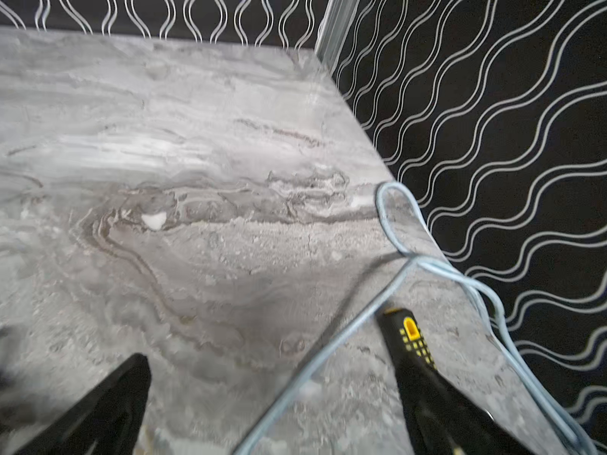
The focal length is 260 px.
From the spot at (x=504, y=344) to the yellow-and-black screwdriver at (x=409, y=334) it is 13.1 centimeters.
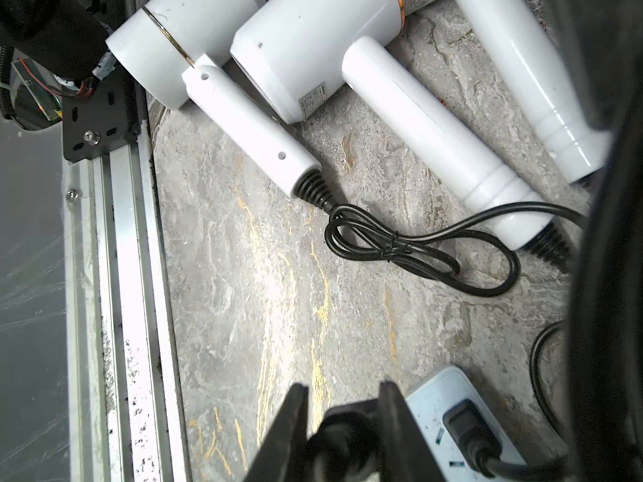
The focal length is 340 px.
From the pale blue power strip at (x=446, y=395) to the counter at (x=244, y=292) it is 14.9 centimeters.
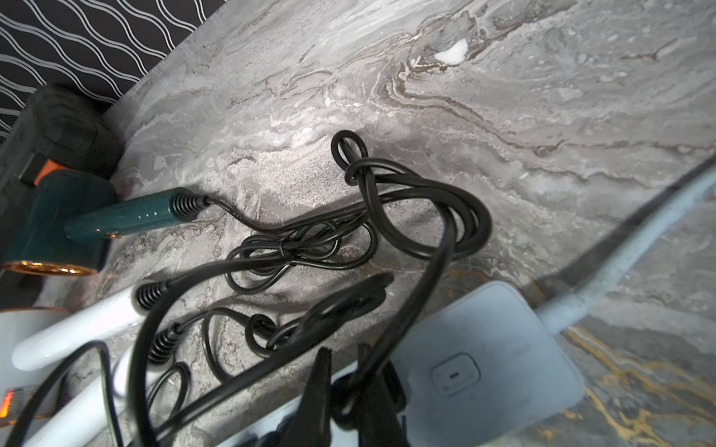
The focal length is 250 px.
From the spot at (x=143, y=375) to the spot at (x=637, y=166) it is 21.3 centimeters.
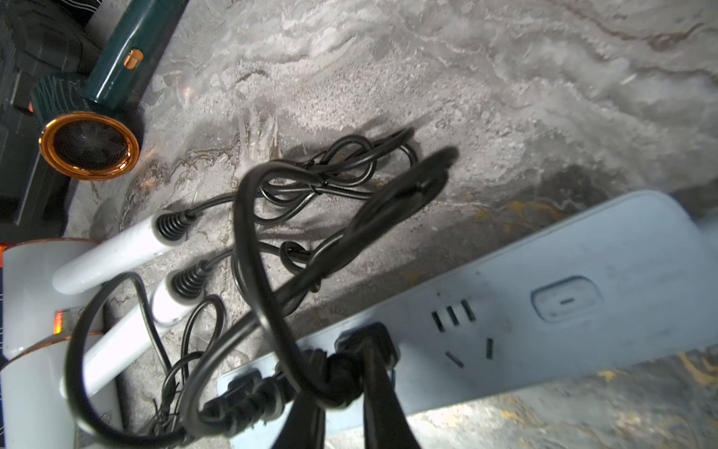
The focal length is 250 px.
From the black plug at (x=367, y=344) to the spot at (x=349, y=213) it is 7.4 centimeters.
